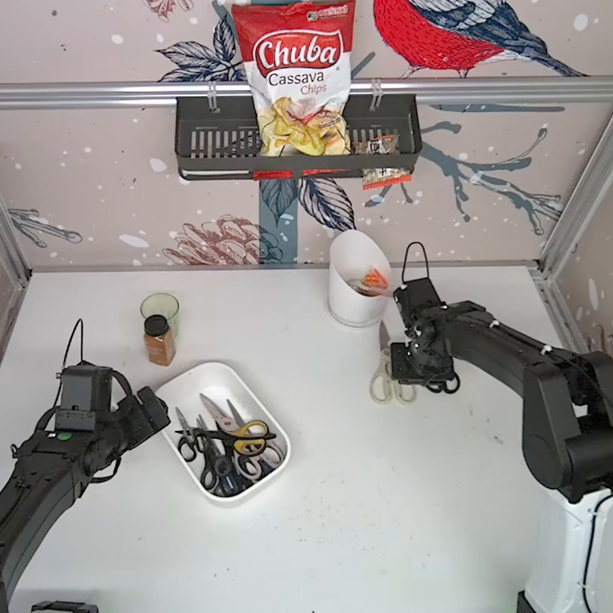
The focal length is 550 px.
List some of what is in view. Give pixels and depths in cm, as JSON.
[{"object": "green glass cup", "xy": [157, 304], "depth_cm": 109.7}, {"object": "red sweet pepper spice bottle", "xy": [160, 340], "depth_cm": 101.4}]
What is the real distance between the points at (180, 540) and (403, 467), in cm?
38.3
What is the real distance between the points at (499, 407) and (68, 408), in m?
0.750
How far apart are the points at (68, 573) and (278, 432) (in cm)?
39.6
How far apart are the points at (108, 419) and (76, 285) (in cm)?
56.7
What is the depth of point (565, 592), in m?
0.619
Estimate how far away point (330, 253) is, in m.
1.032
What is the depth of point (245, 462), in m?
0.922
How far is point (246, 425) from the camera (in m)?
0.957
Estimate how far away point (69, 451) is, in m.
0.612
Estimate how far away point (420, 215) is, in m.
1.202
